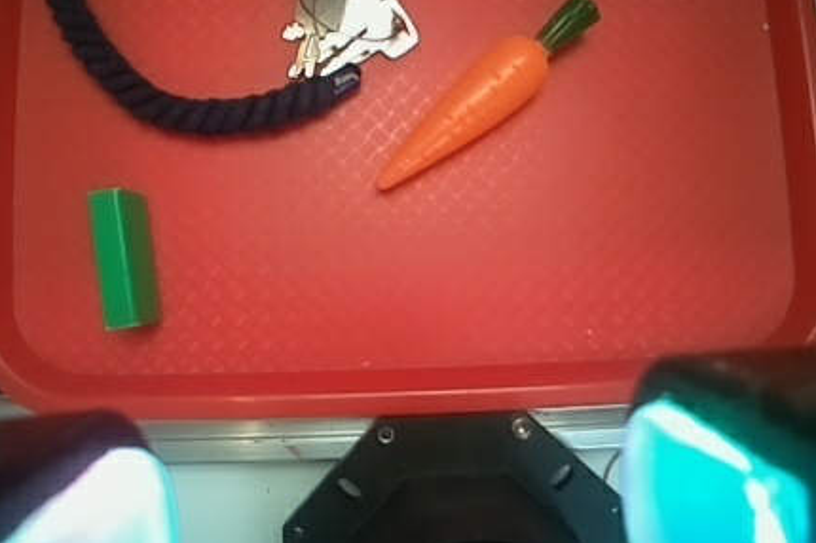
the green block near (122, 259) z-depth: 26.9 cm
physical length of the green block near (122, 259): 6.1 cm
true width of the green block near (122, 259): 2.4 cm
